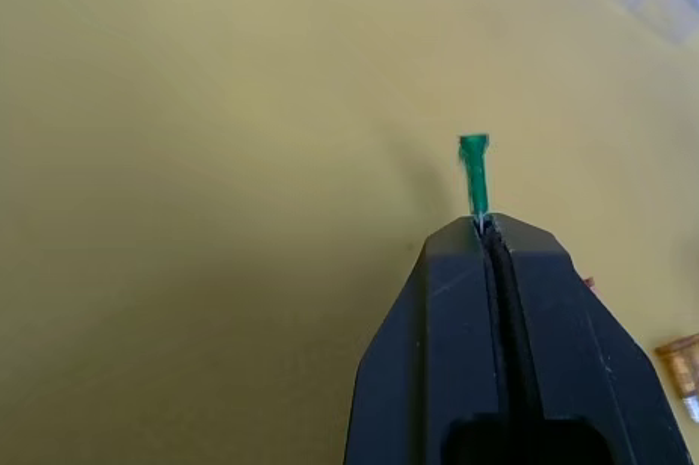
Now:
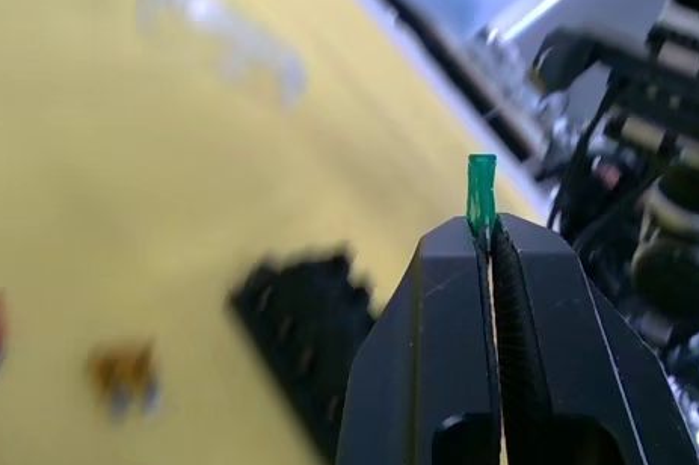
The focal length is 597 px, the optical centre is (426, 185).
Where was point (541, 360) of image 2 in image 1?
on the gripper
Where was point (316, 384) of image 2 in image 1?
out of view
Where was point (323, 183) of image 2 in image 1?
out of view
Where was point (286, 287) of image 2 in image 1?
out of view
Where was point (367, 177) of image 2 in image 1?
out of view
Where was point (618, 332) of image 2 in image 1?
on the gripper
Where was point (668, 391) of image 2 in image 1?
on the gripper
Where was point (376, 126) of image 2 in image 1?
out of view
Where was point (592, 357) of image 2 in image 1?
on the gripper
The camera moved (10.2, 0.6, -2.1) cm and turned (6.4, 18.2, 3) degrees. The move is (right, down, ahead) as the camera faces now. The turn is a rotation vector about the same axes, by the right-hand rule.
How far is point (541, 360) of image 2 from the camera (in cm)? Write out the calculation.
In image 1: it moves with the camera, so can't triangulate
Depth ≈ 6.3 cm
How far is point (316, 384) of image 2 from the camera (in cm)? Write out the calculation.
In image 1: out of view, so can't triangulate
Depth ≈ 20.7 cm
